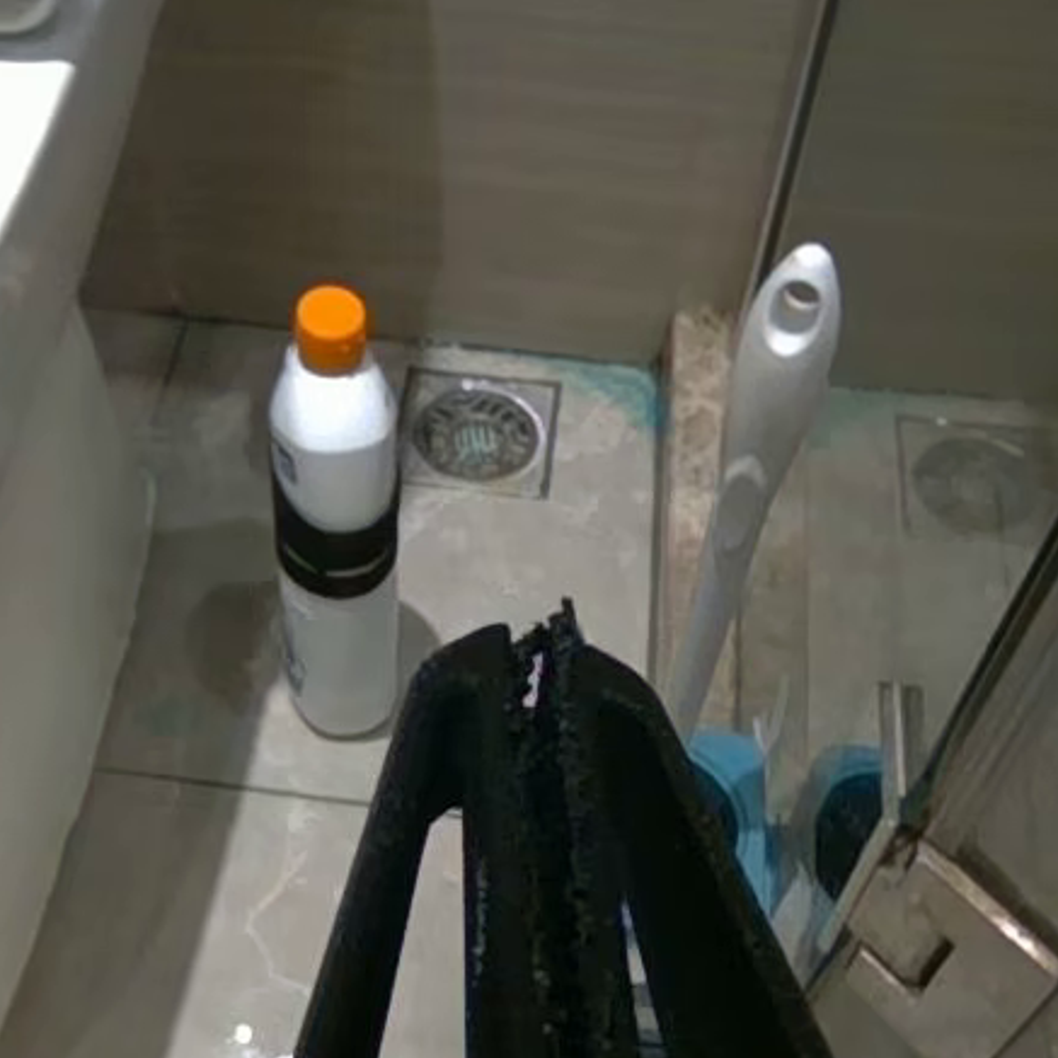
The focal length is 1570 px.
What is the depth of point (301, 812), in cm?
87.3
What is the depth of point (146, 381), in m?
1.05
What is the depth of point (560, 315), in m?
1.03
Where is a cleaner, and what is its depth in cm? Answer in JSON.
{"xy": [335, 516], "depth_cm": 74.7}
